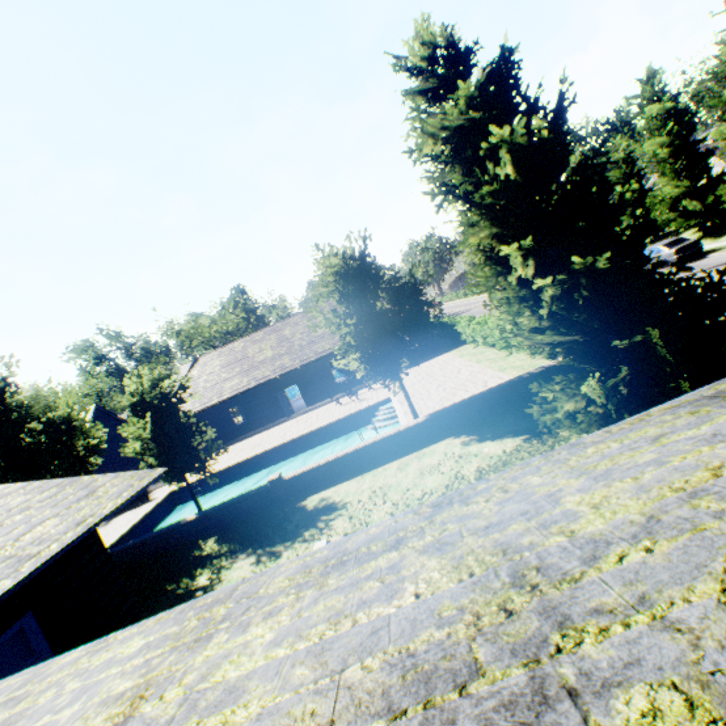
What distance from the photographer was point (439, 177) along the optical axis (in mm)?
10059

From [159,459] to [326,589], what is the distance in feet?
44.9

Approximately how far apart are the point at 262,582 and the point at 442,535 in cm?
172

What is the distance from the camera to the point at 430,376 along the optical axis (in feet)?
84.2

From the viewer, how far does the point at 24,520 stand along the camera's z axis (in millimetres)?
7280

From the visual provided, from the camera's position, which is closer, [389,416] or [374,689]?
[374,689]

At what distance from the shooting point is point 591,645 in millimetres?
1423

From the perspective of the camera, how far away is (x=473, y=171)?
376 inches

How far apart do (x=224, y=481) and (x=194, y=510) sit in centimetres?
261

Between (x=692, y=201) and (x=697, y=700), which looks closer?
(x=697, y=700)

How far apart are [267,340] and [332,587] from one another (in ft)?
119

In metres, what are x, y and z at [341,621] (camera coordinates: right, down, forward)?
(-0.12, 1.42, 2.33)

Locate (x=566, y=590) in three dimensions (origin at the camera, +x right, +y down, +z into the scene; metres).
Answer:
(0.84, 0.94, 1.77)

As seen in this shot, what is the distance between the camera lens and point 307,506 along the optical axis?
44.7 feet

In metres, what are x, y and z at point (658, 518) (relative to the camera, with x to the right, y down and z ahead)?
(1.39, 0.73, 2.01)

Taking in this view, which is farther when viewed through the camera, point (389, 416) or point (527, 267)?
point (389, 416)

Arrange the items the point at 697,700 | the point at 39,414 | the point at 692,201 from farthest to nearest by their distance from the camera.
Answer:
the point at 692,201 > the point at 39,414 > the point at 697,700

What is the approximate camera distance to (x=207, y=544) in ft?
46.3

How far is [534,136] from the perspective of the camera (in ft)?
28.0

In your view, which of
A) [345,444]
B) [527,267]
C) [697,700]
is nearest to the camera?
[697,700]

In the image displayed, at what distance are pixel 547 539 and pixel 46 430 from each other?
759 inches

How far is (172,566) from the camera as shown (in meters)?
13.4

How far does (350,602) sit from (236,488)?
24.8 meters
